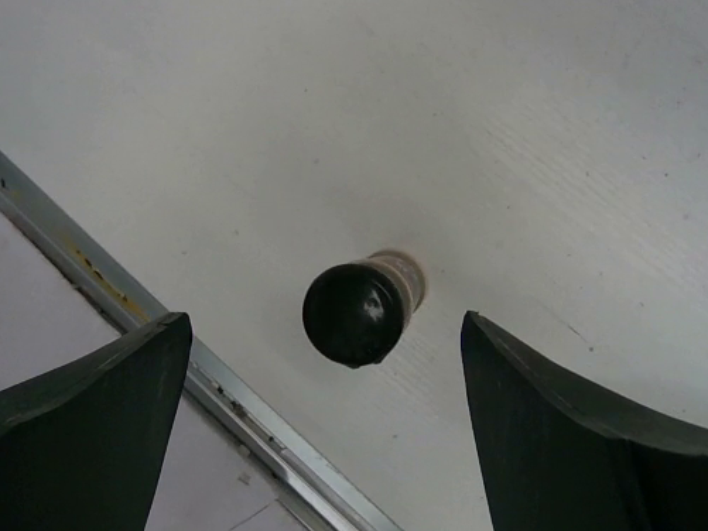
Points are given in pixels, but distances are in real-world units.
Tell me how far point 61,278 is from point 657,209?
0.365 m

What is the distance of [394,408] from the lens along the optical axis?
1.071 feet

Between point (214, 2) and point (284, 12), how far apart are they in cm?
4.6

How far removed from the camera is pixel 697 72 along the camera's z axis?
276mm

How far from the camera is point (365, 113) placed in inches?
12.36

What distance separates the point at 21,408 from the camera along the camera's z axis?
8.1 centimetres

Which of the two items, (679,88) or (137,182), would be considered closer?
(679,88)

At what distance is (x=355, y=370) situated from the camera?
330 millimetres

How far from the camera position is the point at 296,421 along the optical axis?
1.116ft

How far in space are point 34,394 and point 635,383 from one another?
29.3 cm

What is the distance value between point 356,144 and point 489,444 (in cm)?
22.5

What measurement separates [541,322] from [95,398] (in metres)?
0.257

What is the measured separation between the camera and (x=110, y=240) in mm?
357

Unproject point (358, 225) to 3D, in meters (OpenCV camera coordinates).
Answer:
(0.002, -0.023, 0.321)

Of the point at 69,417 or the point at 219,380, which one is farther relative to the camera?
the point at 219,380

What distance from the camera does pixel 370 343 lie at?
0.700 ft

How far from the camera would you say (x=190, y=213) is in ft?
1.126

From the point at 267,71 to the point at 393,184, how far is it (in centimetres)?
10.0

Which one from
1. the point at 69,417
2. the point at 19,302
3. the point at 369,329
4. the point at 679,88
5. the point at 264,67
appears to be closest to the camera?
the point at 69,417

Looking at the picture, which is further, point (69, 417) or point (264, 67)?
point (264, 67)

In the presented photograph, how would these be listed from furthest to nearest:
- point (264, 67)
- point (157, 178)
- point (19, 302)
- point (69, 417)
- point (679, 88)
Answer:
point (19, 302) → point (157, 178) → point (264, 67) → point (679, 88) → point (69, 417)

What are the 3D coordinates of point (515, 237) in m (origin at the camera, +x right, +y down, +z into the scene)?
(0.088, -0.015, 0.303)

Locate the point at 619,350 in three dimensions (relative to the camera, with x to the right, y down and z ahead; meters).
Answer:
(0.142, 0.046, 0.297)
